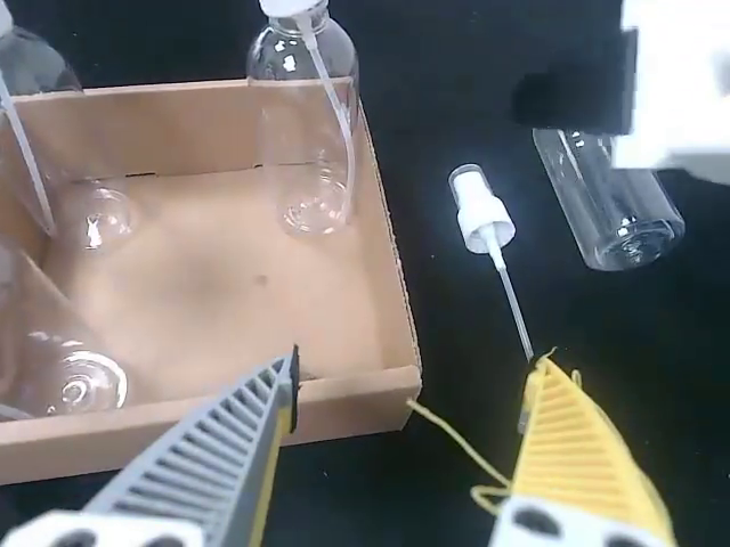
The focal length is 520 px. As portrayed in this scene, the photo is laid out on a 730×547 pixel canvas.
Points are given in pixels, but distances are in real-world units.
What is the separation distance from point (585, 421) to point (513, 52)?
28.7cm

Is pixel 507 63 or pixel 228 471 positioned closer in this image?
pixel 228 471

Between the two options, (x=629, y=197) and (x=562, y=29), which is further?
(x=562, y=29)

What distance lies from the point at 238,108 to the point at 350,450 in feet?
0.529

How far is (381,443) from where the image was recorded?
20.5cm

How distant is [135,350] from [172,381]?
0.024 meters

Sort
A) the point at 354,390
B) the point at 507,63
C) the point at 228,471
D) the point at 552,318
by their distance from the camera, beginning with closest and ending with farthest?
the point at 228,471
the point at 354,390
the point at 552,318
the point at 507,63

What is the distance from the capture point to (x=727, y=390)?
0.702 feet

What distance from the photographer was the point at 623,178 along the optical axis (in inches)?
9.69

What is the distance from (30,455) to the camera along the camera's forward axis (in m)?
0.171

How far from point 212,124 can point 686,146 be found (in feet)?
0.663

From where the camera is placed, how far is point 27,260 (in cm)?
23.1

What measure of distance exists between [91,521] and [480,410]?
166 mm

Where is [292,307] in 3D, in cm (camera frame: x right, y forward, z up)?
(-2.7, 23.6, -1.8)

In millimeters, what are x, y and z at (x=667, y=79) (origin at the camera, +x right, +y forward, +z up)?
(68, 112, 40)

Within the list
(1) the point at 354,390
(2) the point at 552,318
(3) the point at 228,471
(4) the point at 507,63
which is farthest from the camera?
(4) the point at 507,63

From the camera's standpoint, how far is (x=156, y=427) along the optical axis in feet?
0.540

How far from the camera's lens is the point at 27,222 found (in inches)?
9.35

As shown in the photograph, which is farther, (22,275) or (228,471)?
(22,275)

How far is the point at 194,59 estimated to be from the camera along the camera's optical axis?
1.086 ft

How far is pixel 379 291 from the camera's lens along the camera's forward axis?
0.229 metres

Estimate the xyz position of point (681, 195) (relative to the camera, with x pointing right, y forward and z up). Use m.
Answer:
(0.168, 0.267, 0.037)

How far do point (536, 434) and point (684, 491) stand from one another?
13.8 cm
